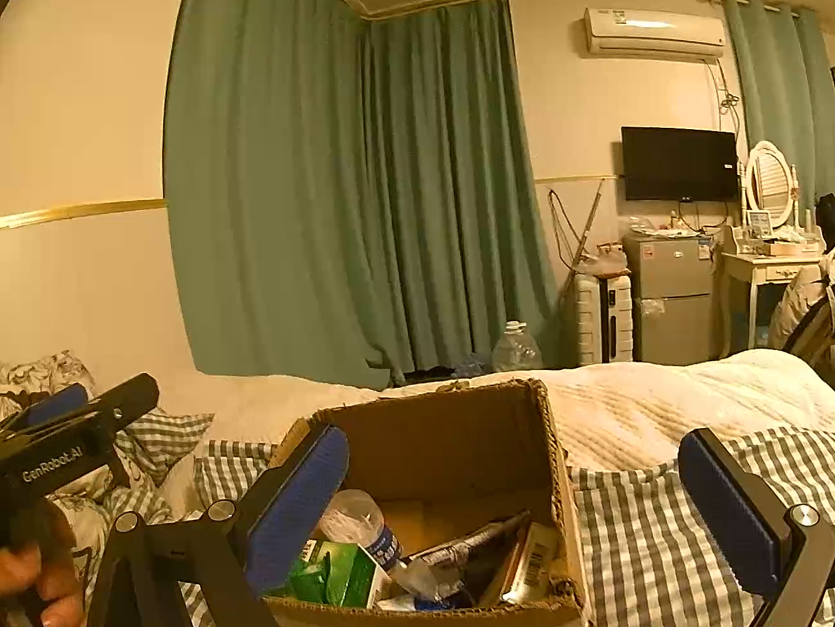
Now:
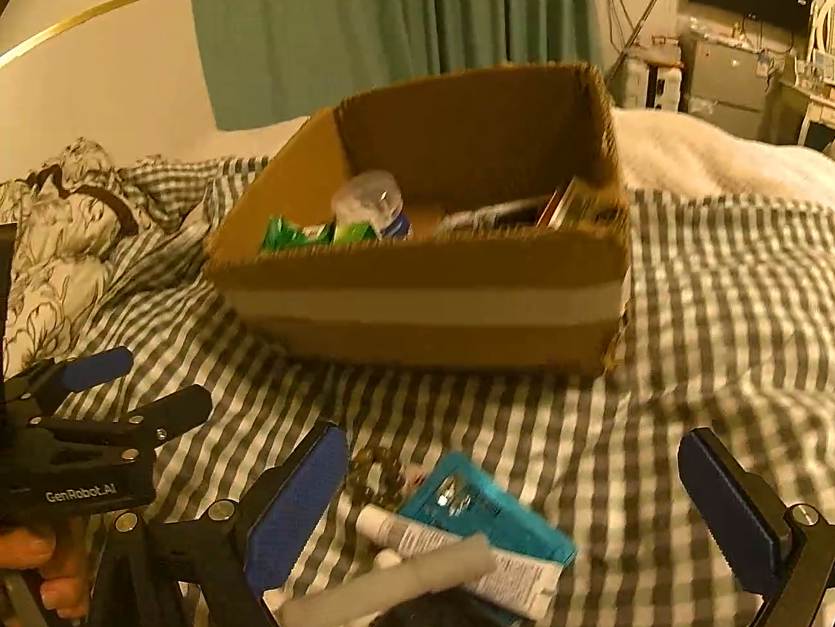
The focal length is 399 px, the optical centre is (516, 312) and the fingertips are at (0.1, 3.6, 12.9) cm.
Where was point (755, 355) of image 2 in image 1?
[715, 615]
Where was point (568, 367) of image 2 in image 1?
out of view
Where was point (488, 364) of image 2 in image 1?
out of view
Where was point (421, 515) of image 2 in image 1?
out of view
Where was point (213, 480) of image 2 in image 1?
out of view
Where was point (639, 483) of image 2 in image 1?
out of view
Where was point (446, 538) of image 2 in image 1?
out of view
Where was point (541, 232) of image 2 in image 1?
[506, 610]
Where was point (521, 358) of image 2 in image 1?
out of view
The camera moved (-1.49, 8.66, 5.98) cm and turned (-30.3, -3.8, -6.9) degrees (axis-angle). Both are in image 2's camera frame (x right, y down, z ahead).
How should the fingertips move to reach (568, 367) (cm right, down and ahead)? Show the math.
Same point in image 1: out of view, so can't triangulate
Depth ≈ 26.5 cm
Right of the camera ≈ 3.5 cm
Down from the camera ≈ 3.8 cm
Offset = (right, down, depth) - fingertips = (3.5, 3.8, 26.5) - (0.1, 3.6, 12.9) = (3.4, 0.2, 13.6) cm
Between the fingers? no
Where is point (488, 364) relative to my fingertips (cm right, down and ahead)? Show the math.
Same point in image 1: out of view, so can't triangulate
Depth ≈ 26.3 cm
Right of the camera = (x - centre x) * depth / focal length = (488 - 516) * 26.3 / 399 = -1.8 cm
Down from the camera = (y - centre y) * depth / focal length = (364 - 312) * 26.3 / 399 = 3.4 cm
Offset = (right, down, depth) - fingertips = (-1.8, 3.4, 26.3) - (0.1, 3.6, 12.9) = (-1.9, -0.2, 13.4) cm
Between the fingers? no
